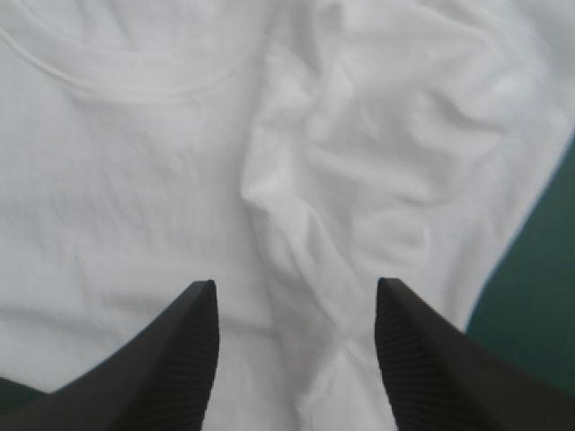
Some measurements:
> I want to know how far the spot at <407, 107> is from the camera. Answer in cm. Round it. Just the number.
19
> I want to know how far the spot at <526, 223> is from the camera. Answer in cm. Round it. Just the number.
20
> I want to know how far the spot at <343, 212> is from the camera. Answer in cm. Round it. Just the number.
21
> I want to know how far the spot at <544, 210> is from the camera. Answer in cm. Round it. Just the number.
19
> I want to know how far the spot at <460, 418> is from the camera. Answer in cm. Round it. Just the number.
7
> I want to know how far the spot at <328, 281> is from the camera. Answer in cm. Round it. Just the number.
21
